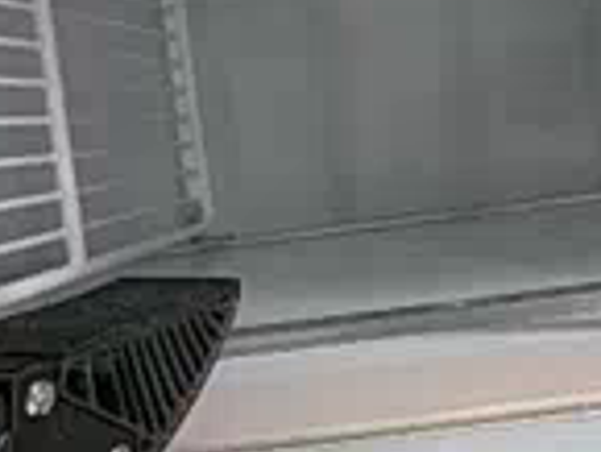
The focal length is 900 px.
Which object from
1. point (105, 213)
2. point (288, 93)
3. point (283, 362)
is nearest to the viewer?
point (283, 362)

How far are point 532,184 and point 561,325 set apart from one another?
324 mm

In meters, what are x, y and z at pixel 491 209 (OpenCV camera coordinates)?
(0.118, -0.009, 0.556)

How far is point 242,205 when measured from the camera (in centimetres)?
60.9

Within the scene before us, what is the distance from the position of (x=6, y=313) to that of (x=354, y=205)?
24.3 cm

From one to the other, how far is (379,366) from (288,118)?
371mm

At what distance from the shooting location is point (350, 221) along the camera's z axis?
59.3 centimetres

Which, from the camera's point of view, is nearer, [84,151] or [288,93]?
[84,151]

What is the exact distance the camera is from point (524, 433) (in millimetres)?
184

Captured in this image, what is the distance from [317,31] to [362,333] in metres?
0.347

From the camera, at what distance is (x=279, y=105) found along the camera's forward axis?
0.599 meters

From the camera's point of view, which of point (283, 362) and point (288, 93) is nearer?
point (283, 362)

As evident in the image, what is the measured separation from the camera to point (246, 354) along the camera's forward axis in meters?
0.291

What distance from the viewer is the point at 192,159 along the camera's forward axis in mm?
603

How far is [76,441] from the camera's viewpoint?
0.468 feet

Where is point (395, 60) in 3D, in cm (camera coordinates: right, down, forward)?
(6.0, -10.6, 57.7)

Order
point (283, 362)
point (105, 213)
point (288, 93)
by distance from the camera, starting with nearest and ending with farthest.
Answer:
point (283, 362) → point (105, 213) → point (288, 93)

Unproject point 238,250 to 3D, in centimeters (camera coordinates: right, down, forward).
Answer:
(-3.4, 1.4, 57.3)

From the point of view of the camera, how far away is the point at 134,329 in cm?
16.5

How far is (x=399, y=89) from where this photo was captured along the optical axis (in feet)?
1.898

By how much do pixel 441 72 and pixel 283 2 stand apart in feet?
0.367

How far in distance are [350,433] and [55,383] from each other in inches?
2.95

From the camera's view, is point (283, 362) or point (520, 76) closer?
point (283, 362)
